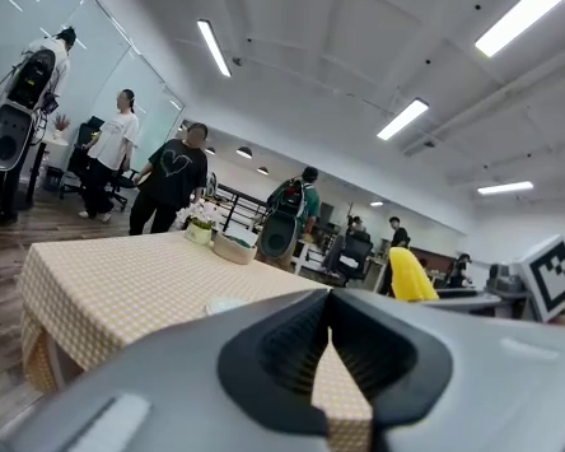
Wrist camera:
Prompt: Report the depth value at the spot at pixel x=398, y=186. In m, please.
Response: About 3.818 m

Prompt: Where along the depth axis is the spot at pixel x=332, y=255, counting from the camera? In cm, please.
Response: About 367.0 cm

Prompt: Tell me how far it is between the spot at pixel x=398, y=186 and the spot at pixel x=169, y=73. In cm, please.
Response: About 545.0 cm

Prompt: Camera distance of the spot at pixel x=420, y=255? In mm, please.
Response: About 4940 mm

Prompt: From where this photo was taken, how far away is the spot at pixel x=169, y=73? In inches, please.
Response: About 112.5 in

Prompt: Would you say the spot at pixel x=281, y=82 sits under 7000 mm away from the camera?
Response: Yes

